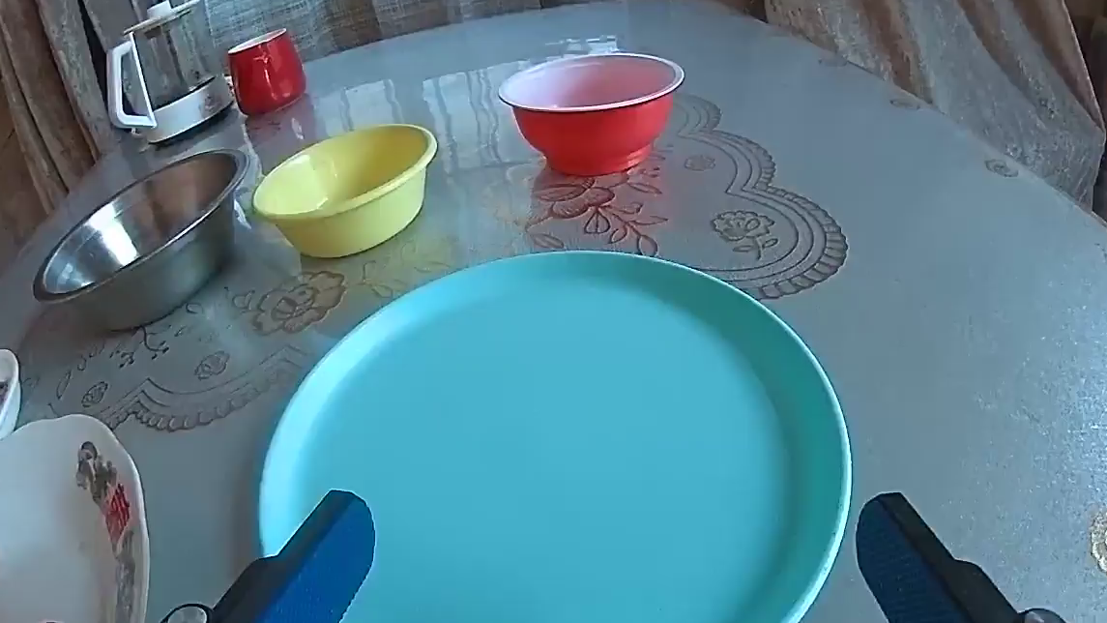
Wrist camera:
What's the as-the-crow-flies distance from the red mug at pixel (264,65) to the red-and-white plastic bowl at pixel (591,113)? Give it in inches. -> 19.1 in
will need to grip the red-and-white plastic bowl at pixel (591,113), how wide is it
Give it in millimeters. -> 90 mm
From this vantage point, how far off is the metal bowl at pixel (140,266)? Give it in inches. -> 9.7 in
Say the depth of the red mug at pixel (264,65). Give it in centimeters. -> 54.7 cm
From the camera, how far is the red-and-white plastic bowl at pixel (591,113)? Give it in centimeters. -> 31.2 cm
